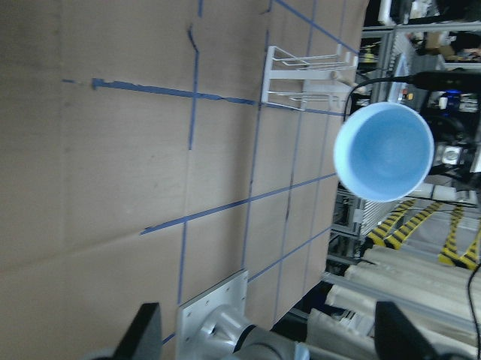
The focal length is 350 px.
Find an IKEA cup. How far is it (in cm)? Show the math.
Pixel: (385, 142)
Edges: (335, 142), (431, 161)
Size in the image = √((431 − 335)² + (161 − 142)²) = 98 px
Real size ≈ 8.8 cm
Distance from the camera = focal length × real size ÷ size in the image = 350 × 8.8 ÷ 98 = 31.4 cm
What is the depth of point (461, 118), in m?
0.38
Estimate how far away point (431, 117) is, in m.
0.38
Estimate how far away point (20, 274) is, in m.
0.44
